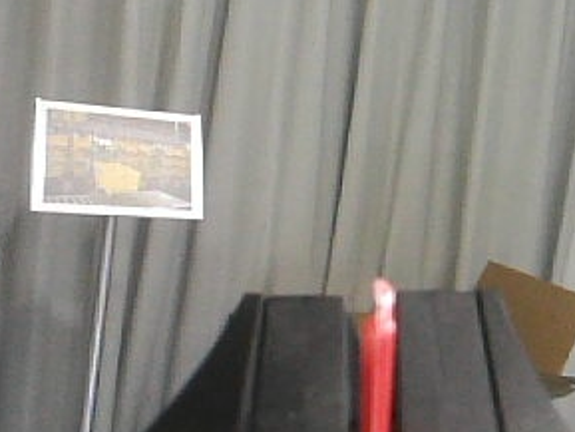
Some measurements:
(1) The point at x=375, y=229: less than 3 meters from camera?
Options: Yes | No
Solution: Yes
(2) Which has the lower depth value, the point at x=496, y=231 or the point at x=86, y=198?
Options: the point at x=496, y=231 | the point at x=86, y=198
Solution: the point at x=86, y=198
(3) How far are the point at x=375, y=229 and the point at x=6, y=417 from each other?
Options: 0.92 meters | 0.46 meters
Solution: 0.92 meters
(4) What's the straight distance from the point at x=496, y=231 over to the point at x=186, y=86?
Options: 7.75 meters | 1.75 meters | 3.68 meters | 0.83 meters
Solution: 0.83 meters
